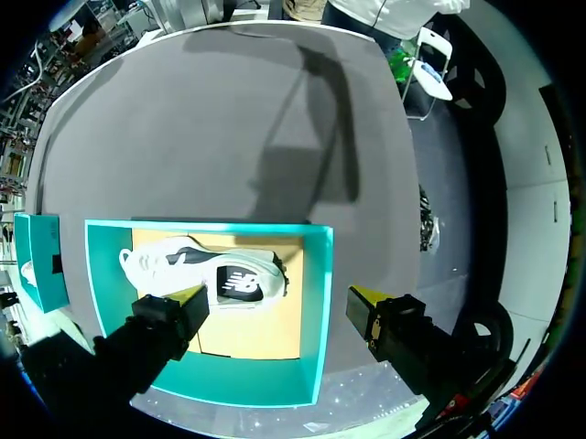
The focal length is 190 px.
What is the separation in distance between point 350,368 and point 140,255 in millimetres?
508

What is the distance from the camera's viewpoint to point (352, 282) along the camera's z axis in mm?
357

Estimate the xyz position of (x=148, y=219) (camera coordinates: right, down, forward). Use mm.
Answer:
(-280, 0, 322)

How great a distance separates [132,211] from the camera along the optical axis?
0.32 metres

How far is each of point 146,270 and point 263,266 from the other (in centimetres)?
19.8

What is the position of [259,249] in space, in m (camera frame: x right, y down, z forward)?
(-0.048, 0.053, 0.337)

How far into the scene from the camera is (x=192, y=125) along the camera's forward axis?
0.34 metres

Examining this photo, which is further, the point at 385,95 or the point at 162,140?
the point at 385,95

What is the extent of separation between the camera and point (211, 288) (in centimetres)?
22.8

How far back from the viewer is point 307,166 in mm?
355

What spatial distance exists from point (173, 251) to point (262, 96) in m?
0.35

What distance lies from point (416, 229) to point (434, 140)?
161.1 centimetres

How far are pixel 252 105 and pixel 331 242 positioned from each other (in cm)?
31.9

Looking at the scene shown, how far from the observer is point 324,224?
0.35 m

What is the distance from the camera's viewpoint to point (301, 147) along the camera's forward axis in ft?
1.17

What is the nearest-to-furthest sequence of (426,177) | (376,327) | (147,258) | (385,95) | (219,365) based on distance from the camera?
(376,327) → (147,258) → (219,365) → (385,95) → (426,177)

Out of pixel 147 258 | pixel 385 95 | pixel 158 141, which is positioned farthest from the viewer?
pixel 385 95

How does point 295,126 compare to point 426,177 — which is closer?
point 295,126

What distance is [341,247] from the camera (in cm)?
35.7

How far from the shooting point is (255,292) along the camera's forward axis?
28.3cm

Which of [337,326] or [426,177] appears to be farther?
[426,177]

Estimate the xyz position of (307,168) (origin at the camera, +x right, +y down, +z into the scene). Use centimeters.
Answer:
(3.8, -9.5, 35.5)

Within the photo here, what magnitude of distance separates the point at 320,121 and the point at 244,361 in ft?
1.71
